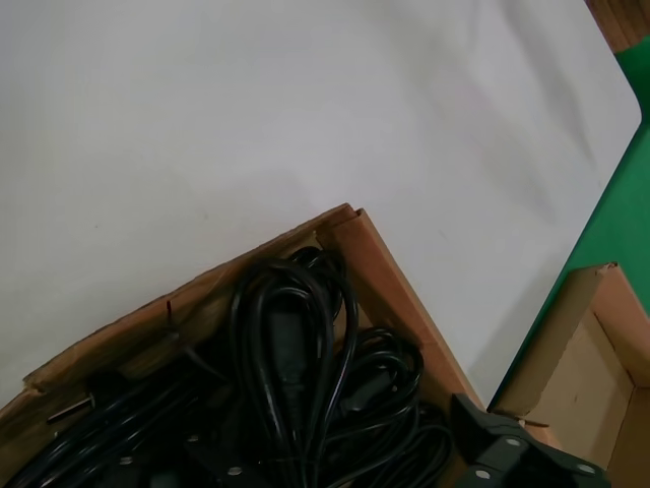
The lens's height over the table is 23.5 cm.
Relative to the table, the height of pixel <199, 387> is 3.1 cm.
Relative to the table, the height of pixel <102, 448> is 4.2 cm.
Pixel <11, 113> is 0.0 cm above the table.
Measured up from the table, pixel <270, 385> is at 6.5 cm.
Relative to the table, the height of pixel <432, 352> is 4.5 cm.
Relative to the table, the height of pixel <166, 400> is 3.6 cm.
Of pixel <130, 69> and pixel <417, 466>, pixel <417, 466> is higher.
